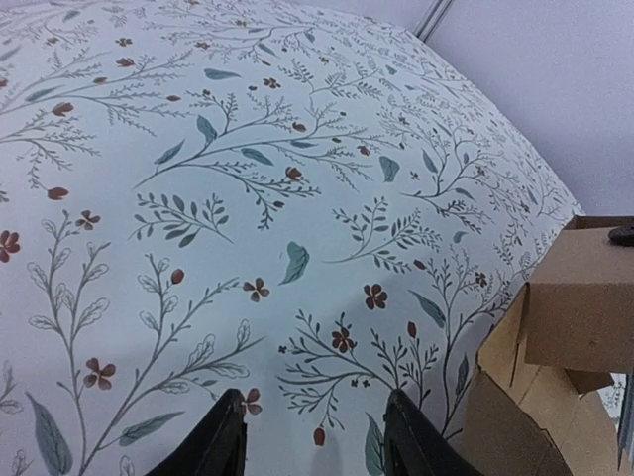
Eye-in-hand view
Q1. Can you tell me whether point [357, 141] or point [66, 344] is closer to the camera?
A1. point [66, 344]

Q2. In terms of distance to the camera, which is greater: point [583, 235] or point [241, 106]?
A2. point [241, 106]

Q3. Please tell me whether point [397, 313] or point [472, 75] is farther from the camera.
A3. point [472, 75]

